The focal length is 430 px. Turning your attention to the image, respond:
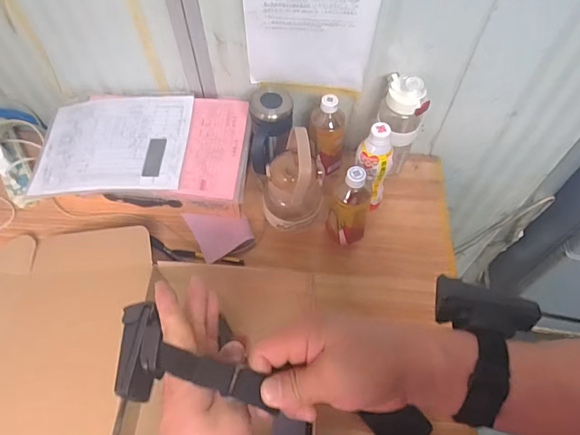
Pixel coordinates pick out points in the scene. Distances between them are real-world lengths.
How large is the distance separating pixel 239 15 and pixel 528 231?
1006 millimetres

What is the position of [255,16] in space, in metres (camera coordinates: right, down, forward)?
(-0.054, -0.317, 0.675)

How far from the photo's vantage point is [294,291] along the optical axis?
718mm

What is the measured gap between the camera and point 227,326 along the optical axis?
723 millimetres

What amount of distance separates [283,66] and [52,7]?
396mm

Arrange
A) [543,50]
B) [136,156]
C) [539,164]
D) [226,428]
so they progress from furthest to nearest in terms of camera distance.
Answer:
1. [539,164]
2. [136,156]
3. [543,50]
4. [226,428]

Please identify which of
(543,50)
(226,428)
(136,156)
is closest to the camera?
(226,428)

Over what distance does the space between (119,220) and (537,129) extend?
2.718ft

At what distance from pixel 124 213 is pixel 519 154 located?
82.5cm

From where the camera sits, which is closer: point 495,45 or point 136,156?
point 495,45

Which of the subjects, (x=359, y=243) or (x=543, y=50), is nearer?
(x=543, y=50)

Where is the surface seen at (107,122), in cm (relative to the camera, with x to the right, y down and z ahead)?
(-35.2, -18.4, 82.6)

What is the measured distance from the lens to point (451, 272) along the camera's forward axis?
782 millimetres

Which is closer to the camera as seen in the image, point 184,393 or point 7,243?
point 184,393

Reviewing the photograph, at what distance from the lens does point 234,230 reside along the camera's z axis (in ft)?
2.666

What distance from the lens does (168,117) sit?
819 mm

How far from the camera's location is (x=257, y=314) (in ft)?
2.378

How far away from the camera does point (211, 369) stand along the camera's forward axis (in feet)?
1.118

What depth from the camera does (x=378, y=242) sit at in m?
0.825

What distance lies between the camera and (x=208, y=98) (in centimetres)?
83.6

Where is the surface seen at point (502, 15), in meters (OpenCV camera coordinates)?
(0.318, -0.302, 0.641)

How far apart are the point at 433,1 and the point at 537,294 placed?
105.9 centimetres

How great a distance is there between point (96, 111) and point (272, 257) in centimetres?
45.5
